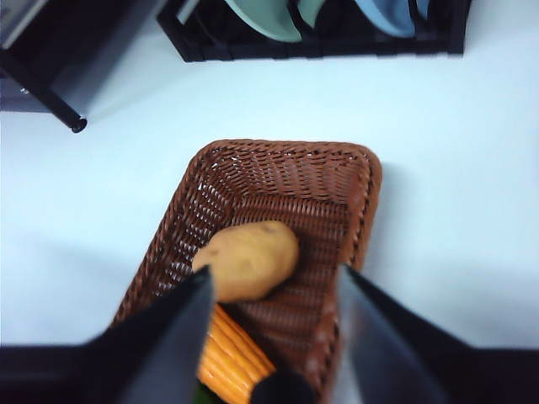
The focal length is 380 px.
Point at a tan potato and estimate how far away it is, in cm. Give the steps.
Position in the image: (249, 257)
Edges: (226, 228), (271, 288)
Apparent size = sqrt((271 - 226)^2 + (288 - 228)^2) = 75 px
Real size: about 6.3 cm
Distance from the camera = focal length * real size / apparent size = 380 * 6.3 / 75 = 31.9 cm
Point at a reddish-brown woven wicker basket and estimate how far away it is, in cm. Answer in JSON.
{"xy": [318, 188], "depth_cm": 37.1}
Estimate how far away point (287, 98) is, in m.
0.492
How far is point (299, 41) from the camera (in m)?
0.505
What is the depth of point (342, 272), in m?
0.124
